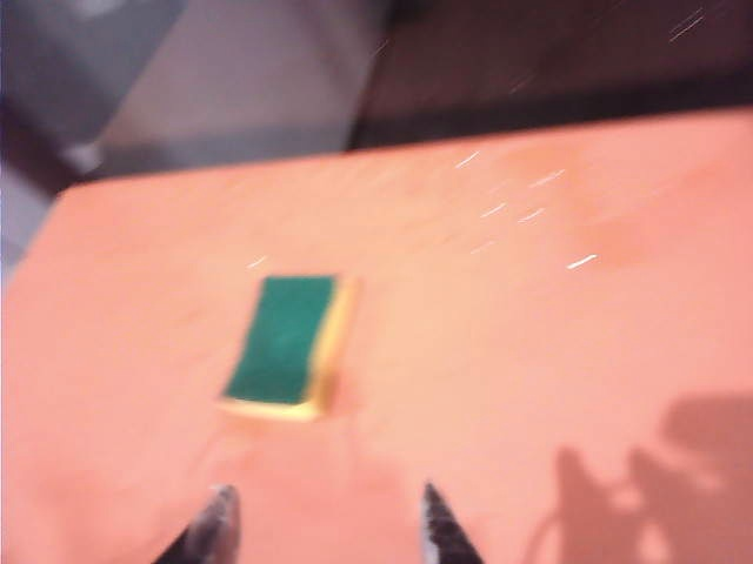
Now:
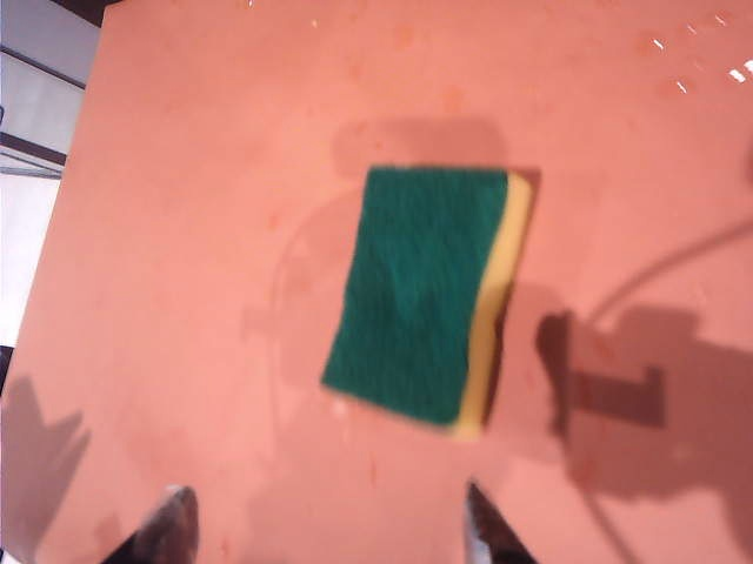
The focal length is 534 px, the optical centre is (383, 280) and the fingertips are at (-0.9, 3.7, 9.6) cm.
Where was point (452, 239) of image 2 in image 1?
[309, 313]
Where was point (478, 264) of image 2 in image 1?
[324, 324]
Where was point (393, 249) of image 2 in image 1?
[273, 320]
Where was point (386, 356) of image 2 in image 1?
[264, 377]
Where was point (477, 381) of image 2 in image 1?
[320, 386]
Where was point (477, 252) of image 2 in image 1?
[323, 318]
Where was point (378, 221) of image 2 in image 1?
[266, 306]
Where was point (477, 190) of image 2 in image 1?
[327, 288]
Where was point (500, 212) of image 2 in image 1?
[339, 297]
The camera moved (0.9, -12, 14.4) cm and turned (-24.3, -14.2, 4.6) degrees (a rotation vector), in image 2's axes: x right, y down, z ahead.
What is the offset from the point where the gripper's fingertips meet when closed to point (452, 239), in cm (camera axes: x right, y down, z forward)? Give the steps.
Same point in image 1: (309, 313)
Lens distortion: small
With the camera's turn undone = (309, 313) rotated by (24.3, 14.2, -4.6) degrees = (437, 78)
Disparity in y = 78 - 239 = -161 px
Pixels from centre = 78 - 280 = -202 px
Depth = (focal length * move down - pixels from centre * move ahead) / disparity = (534 * (-12) - (-202) * 14.4) / (-161) = (-6408 - (-2908.8)) / (-161) = -3499.2 / (-161) = 21.7 cm
Right of the camera = (x - centre x) * depth / focal length = (452 - 383) * 21.7 / 534 = 2.8 cm
Down from the camera = (y - centre y) * depth / focal length = (239 - 280) * 21.7 / 534 = -1.7 cm
From the fingertips = (right, down, depth) - fingertips = (2.8, -1.7, 21.7) - (-0.9, 3.7, 9.6) = (3.7, -5.4, 12.1) cm
Would closing now pinch that exact spot? no
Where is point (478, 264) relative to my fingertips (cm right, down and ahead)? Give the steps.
Same point in image 1: (324, 324)
Lens distortion: small
With the camera's turn undone = (324, 324) rotated by (24.3, 14.2, -4.6) degrees = (454, 88)
Disparity in y = 88 - 264 = -176 px
Pixels from centre = 88 - 280 = -192 px
Depth = (focal length * move down - pixels from centre * move ahead) / disparity = (534 * (-12) - (-192) * 14.4) / (-176) = (-6408 - (-2764.8)) / (-176) = -3643.2 / (-176) = 20.7 cm
Right of the camera = (x - centre x) * depth / focal length = (478 - 383) * 20.7 / 534 = 3.7 cm
Down from the camera = (y - centre y) * depth / focal length = (264 - 280) * 20.7 / 534 = -0.6 cm
From the fingertips = (right, down, depth) - fingertips = (3.7, -0.6, 20.7) - (-0.9, 3.7, 9.6) = (4.6, -4.3, 11.1) cm
Would closing now pinch that exact spot? no
